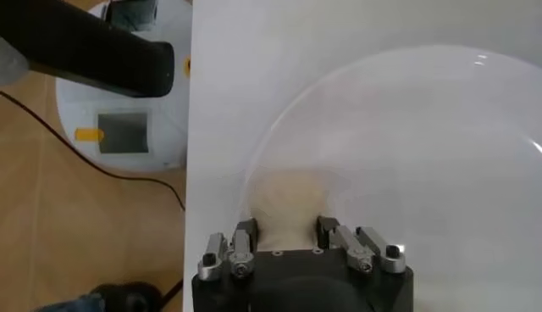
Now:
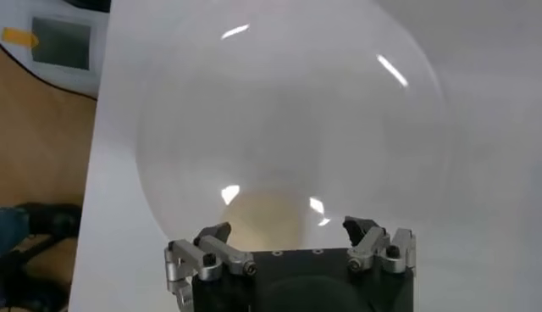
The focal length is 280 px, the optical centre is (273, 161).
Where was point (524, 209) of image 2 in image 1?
out of view
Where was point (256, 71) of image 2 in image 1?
[359, 157]
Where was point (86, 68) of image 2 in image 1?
[146, 150]
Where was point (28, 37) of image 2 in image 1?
[95, 133]
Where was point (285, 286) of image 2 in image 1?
on the gripper
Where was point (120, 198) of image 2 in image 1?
out of view
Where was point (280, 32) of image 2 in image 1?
[381, 108]
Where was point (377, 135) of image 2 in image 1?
[531, 210]
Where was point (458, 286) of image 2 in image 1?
out of view
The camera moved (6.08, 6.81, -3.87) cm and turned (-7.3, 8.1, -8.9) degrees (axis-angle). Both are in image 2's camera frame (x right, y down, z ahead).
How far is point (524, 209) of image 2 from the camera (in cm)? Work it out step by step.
In image 1: out of view, so can't triangulate
Depth ≈ 31.4 cm
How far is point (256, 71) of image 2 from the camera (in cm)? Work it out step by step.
In image 1: (359, 157)
Lens distortion: small
Corrected for the turn = (359, 157) rotated by (7.3, -8.1, 8.9) degrees = (320, 132)
Parallax in x = 320 - 256 = 64 px
Pixels from centre = 320 - 273 = 47 px
Depth = (focal length · move right - pixels from centre · move ahead) / parallax = (280 · 6.08 - 47 · (-3.87)) / 64 = (1702.4 - (-181.89)) / 64 = 1884.29 / 64 = 29.4 cm
